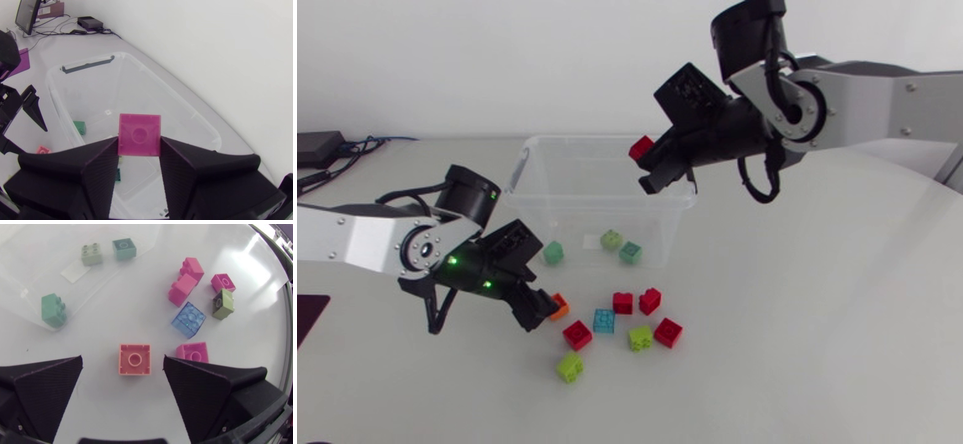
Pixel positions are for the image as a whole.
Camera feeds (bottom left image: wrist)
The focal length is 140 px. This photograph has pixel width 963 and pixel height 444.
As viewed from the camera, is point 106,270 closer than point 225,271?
Yes

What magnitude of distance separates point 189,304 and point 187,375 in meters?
0.109

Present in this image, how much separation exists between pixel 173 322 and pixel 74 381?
0.127m

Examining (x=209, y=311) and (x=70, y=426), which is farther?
(x=209, y=311)

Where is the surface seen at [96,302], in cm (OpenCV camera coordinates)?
(-6.5, -4.1, 17.1)

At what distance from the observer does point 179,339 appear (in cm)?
17.0

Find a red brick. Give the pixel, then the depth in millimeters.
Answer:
(192, 352), 150 millimeters

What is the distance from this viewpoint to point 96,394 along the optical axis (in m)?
0.138

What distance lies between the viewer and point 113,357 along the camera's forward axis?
15.3 centimetres

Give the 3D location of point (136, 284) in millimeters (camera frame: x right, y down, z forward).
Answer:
(-13, -70, 187)

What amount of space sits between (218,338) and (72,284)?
0.226 m

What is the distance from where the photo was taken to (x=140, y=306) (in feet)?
0.580

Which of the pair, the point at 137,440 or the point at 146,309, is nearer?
the point at 137,440

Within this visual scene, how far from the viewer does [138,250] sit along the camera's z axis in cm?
21.0

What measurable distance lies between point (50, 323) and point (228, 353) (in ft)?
0.779

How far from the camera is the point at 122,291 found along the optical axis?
0.590 feet

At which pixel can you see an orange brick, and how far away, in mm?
(135,358), 138 mm

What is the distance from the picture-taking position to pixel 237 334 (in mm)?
185

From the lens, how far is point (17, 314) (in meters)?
0.148
